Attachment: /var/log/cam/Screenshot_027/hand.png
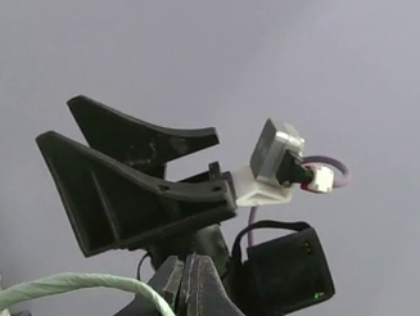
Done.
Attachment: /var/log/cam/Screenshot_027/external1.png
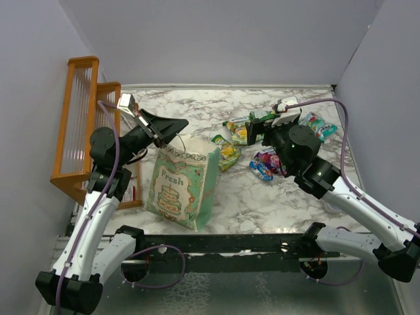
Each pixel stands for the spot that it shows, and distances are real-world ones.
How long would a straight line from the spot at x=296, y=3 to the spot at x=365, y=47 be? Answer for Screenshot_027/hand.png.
I'd say 13.2 cm.
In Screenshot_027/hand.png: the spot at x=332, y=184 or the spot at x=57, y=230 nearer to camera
The spot at x=332, y=184 sits closer.
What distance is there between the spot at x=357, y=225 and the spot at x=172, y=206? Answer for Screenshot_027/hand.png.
roughly 60.6 cm
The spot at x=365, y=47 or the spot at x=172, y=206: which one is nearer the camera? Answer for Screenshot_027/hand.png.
The spot at x=172, y=206 is closest.
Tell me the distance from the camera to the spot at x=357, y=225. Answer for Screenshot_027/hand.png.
Close to 84.6 cm.
